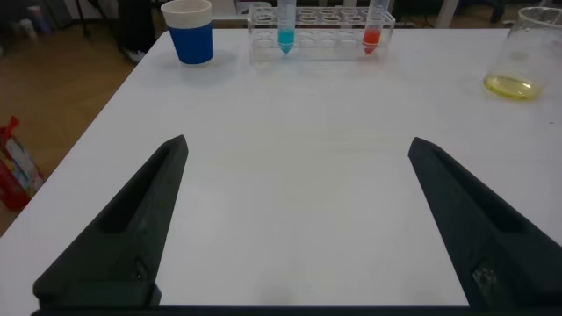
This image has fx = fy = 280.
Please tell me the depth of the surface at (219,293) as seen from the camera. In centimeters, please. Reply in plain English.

In this image, the depth of the surface at (219,293) is roughly 22 cm.

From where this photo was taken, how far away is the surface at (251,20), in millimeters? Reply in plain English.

In this image, the depth of the surface at (251,20) is roughly 486 mm.

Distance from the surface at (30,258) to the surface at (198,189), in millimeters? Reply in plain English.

The estimated distance from the surface at (30,258) to the surface at (198,189) is 148 mm.

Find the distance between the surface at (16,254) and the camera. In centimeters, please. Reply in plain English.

The camera sees the surface at (16,254) at a depth of 24 cm.

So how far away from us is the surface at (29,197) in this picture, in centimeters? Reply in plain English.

Looking through the camera, the surface at (29,197) is about 109 cm away.

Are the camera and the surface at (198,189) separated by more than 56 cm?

no

